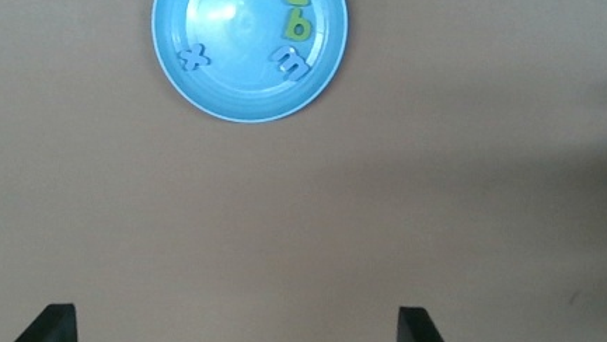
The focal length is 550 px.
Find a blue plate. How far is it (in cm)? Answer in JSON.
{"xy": [248, 20], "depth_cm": 57.1}
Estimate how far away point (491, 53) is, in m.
0.573
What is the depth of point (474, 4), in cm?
56.4
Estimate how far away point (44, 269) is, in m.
0.634
